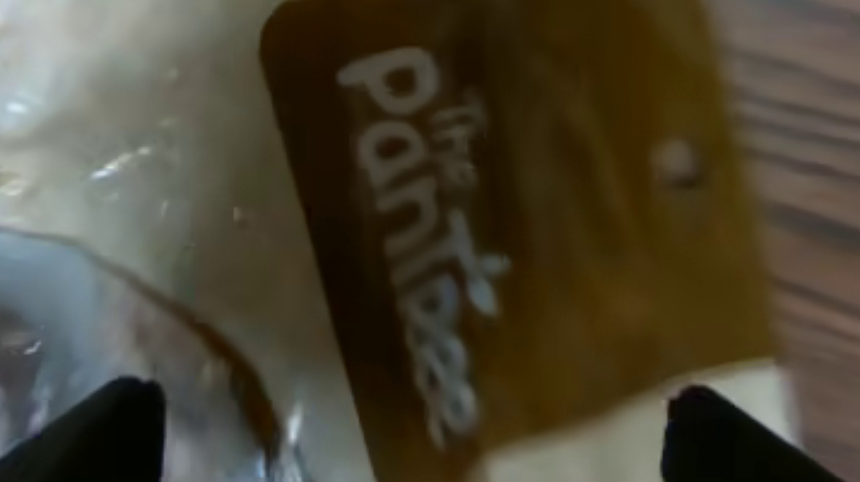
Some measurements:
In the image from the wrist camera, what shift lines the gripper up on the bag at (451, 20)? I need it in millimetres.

right: 5 millimetres / up: 38 millimetres

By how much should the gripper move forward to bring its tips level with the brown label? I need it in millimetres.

approx. 34 millimetres

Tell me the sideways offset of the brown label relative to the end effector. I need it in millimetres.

right: 12 millimetres

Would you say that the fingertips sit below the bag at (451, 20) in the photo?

yes

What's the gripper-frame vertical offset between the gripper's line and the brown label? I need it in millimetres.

up: 14 millimetres

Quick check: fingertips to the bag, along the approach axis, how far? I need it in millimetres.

approx. 42 millimetres

